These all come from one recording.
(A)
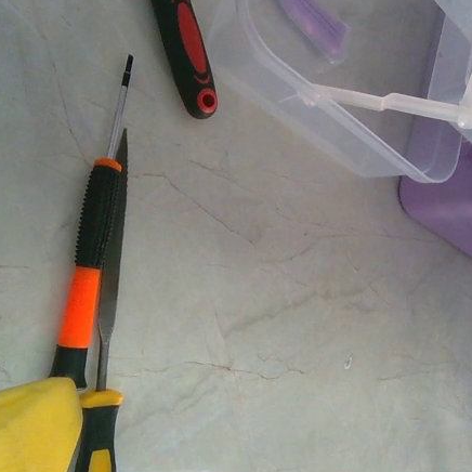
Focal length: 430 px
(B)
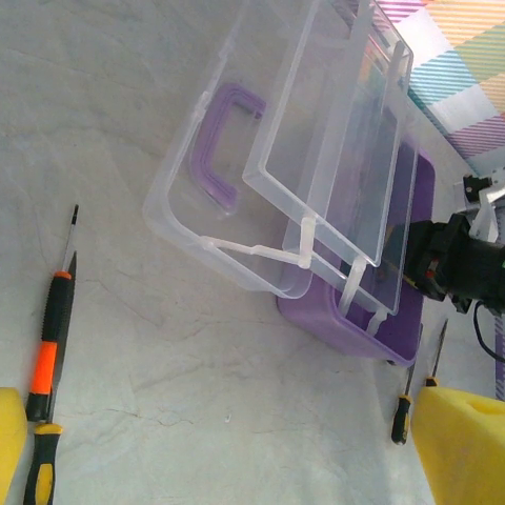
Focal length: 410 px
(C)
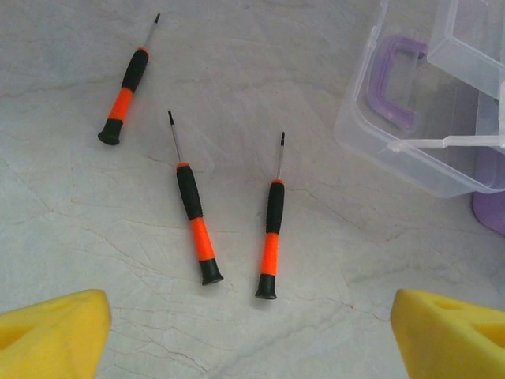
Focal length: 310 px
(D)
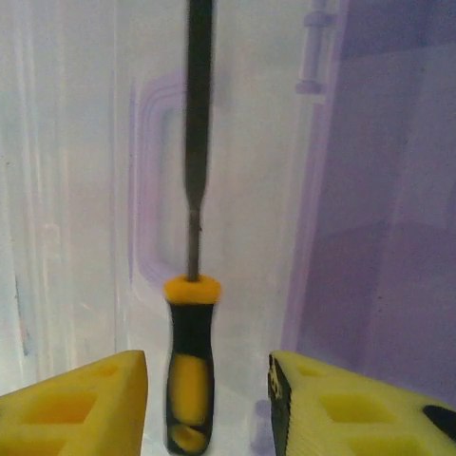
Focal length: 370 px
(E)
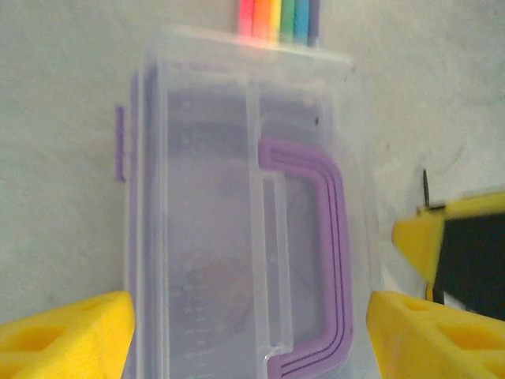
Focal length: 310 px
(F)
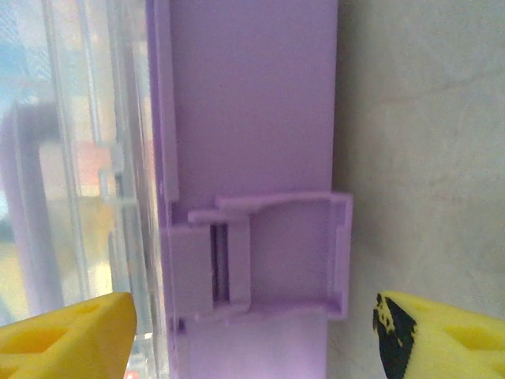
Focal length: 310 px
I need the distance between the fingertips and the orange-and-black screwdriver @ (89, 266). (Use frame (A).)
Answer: Roughly 4.5 inches.
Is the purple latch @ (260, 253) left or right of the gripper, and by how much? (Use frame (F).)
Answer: Right 0.1 inches.
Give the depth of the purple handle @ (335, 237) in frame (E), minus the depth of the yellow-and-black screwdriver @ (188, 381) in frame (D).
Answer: 2.7 inches.
